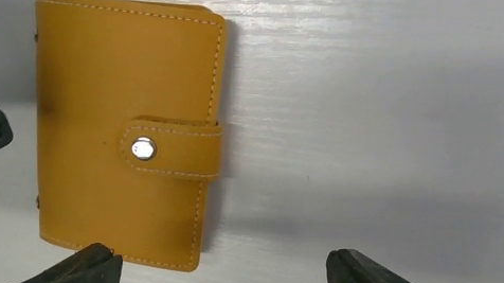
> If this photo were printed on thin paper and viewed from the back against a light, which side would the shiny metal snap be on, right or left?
right
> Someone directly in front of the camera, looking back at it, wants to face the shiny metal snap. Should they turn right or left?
right
